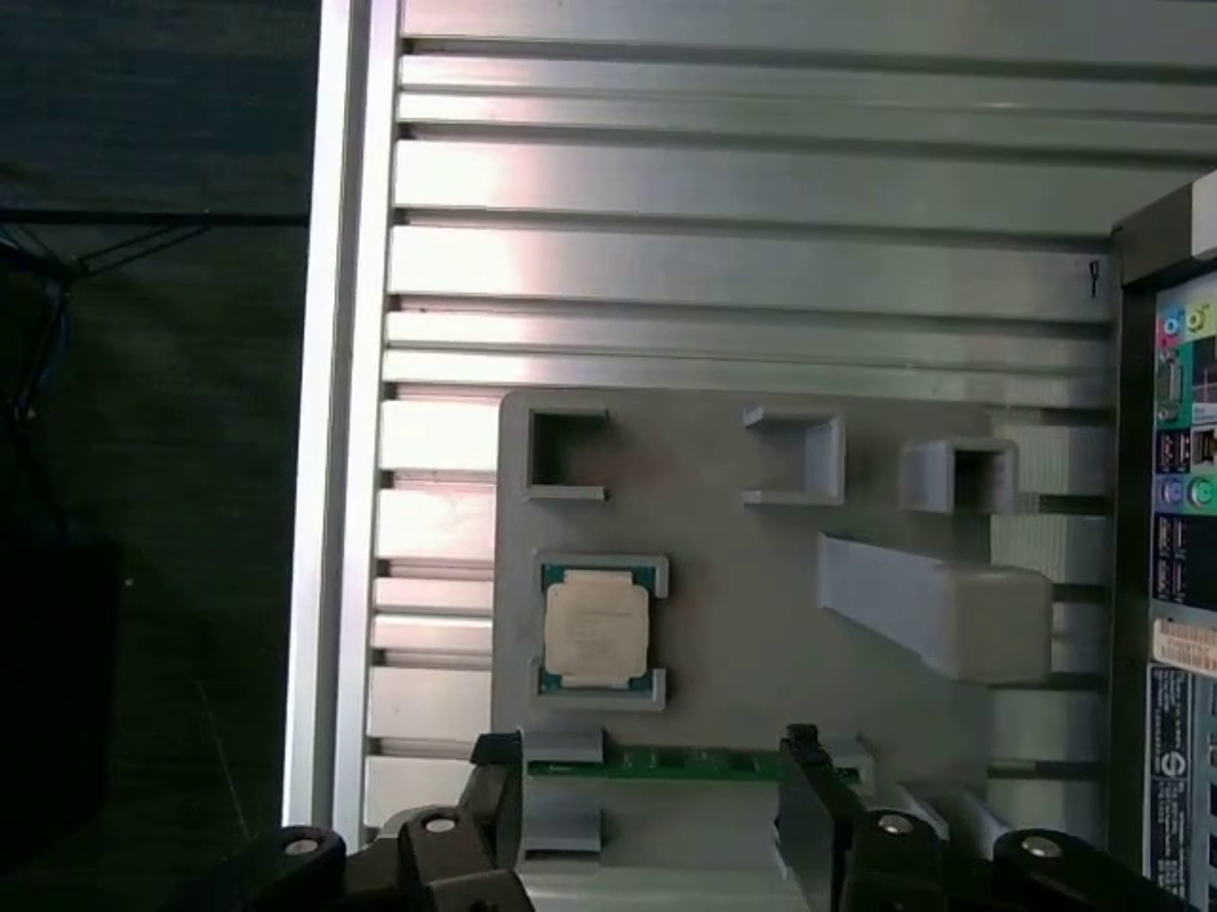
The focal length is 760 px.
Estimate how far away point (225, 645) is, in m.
1.19
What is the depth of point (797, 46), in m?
0.35
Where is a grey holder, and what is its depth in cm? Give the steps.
Location: (957, 474)
Edges: (902, 475), (1016, 475)
Apparent size = 1016 - 902 = 114 px
Actual size ≈ 4.6 cm
Distance from the camera = focal length × actual size / apparent size = 760 × 4.6 / 114 = 30.7 cm
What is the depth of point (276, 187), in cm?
121.5
